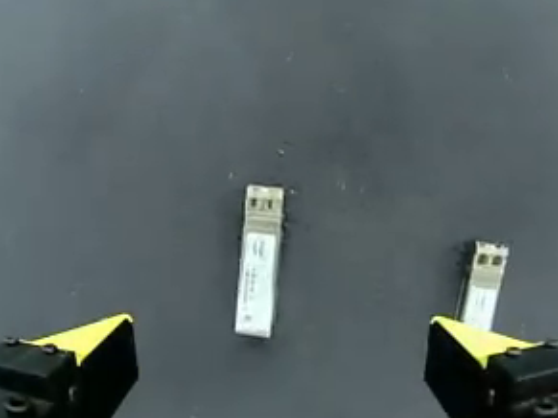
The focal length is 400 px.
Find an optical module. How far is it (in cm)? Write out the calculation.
Location: (259, 259)
Edge pixels: (252, 335), (266, 186)
Apparent size = √((266 − 252)² + (335 − 186)²) = 150 px
True size ≈ 5.8 cm
Depth = focal length × true size ÷ apparent size = 400 × 5.8 ÷ 150 = 15.5 cm
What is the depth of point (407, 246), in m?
0.149
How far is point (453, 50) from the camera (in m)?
0.156
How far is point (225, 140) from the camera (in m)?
0.163
